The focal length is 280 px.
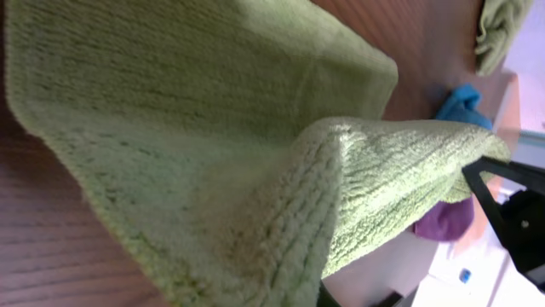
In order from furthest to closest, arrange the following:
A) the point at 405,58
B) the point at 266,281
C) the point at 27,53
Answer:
the point at 405,58 → the point at 27,53 → the point at 266,281

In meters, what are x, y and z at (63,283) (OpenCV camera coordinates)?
(-0.103, 0.063, 0.133)

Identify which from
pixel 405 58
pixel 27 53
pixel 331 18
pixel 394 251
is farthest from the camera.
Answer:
pixel 394 251

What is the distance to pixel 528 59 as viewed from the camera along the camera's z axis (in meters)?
0.932

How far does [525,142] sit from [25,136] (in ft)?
11.276

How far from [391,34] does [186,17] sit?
0.234 m

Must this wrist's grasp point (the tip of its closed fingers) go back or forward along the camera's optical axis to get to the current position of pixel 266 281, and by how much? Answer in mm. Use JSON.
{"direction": "back", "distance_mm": 27}

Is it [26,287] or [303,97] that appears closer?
[26,287]

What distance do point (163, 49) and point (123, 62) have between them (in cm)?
2.1

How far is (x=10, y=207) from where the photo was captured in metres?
0.111

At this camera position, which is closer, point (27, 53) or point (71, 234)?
point (27, 53)

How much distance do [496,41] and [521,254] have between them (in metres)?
0.472

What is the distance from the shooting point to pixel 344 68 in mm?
244

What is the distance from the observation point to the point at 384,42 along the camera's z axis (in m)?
0.285

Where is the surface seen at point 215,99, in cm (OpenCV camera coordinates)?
(-3.5, -3.2, 16.2)

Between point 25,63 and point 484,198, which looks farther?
point 484,198

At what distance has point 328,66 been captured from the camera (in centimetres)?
22.8

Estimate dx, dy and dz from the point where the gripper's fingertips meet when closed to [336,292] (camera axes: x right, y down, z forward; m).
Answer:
(0.088, 0.160, 0.292)

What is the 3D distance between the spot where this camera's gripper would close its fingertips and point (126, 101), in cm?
9.6

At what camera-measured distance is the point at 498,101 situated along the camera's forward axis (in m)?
1.006

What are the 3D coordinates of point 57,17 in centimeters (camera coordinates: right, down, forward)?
(-8.3, -5.2, 10.5)

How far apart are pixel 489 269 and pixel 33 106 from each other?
3.882 meters

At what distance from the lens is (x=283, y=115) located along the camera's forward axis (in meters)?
0.205

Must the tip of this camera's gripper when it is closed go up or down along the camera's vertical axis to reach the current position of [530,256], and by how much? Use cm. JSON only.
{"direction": "down", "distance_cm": 4.2}

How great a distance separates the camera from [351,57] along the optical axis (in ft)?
0.807

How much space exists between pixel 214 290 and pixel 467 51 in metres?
0.628

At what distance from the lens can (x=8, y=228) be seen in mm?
113
